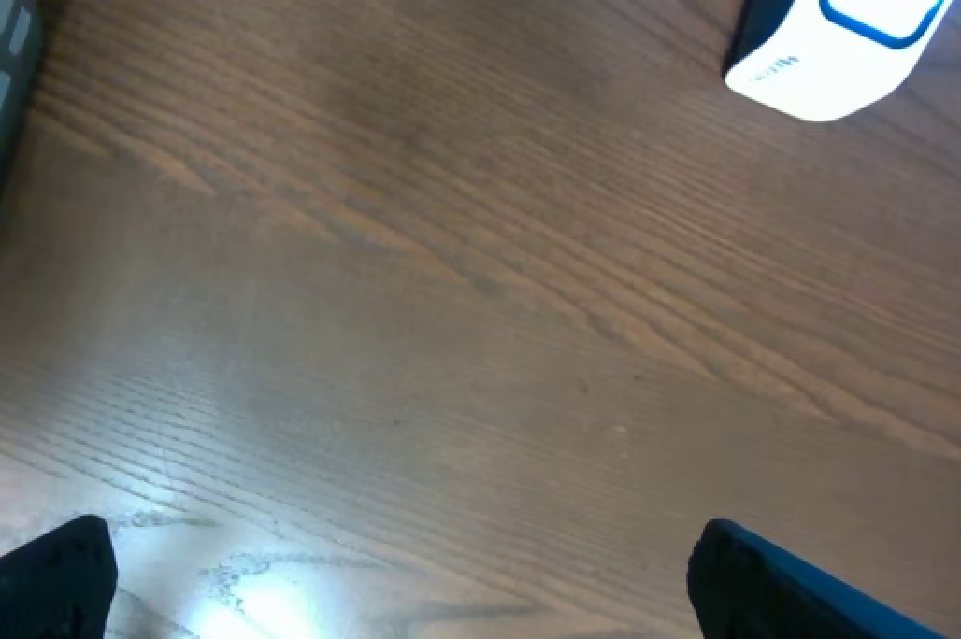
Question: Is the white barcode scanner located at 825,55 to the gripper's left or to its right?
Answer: right

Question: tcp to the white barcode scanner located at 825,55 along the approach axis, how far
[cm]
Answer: 31.9cm

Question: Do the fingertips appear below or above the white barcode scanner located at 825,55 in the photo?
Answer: below

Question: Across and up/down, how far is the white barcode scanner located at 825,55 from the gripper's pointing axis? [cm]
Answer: 25.1cm right, 6.6cm up

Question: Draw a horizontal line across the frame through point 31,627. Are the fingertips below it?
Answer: no

